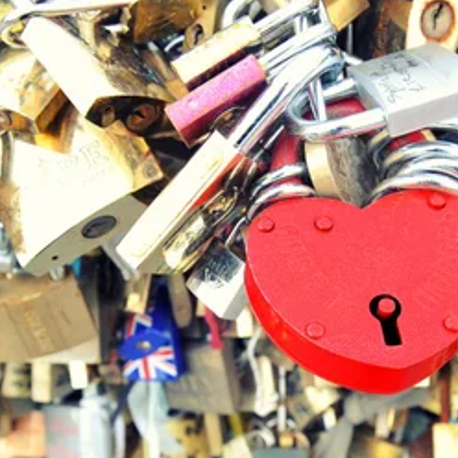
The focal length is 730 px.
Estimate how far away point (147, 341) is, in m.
0.42
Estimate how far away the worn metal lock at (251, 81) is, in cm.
24.8
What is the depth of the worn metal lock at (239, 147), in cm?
24.5
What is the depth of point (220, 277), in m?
0.28
